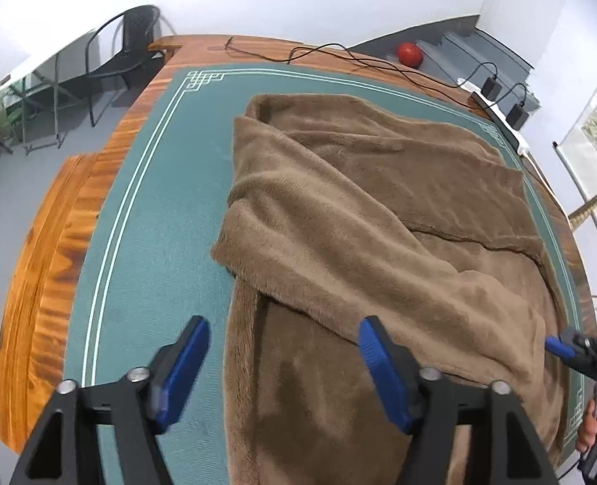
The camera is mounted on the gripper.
For the spot at pixel [429, 114] and the spot at pixel [264, 287], which is farther from the camera? Reply in plain English.
Seen from the camera, of the spot at pixel [429, 114] and the spot at pixel [264, 287] the further one is the spot at pixel [429, 114].
Give me the depth of the spot at pixel [349, 43]. A rough figure will do. Reply in plain English.
The spot at pixel [349, 43] is at a depth of 154 centimetres.
Quick check: how far is the spot at pixel [414, 400] from the spot at pixel [135, 249]? A rough figure will do. Reply in plain English.
Going straight from the spot at pixel [414, 400] to the spot at pixel [135, 249] covers 26 centimetres.
Judge whether the spot at pixel [135, 249] lies more than 10 centimetres away from the camera. Answer yes or no.
yes
